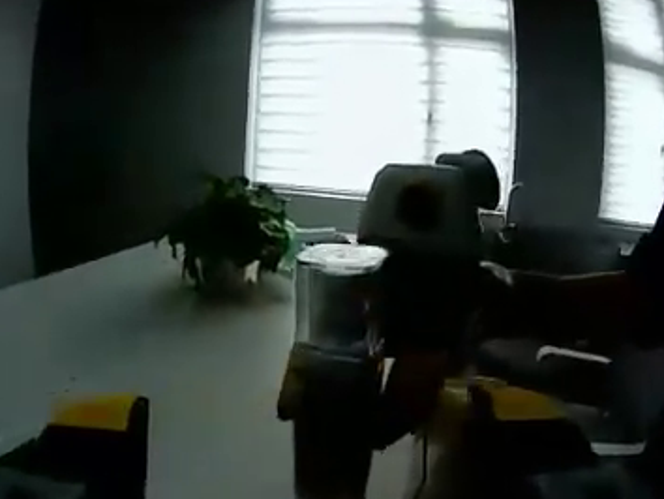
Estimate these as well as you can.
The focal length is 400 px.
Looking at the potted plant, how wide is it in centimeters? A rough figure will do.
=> Approx. 30 centimetres
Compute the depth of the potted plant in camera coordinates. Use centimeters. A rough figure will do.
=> Approx. 110 centimetres
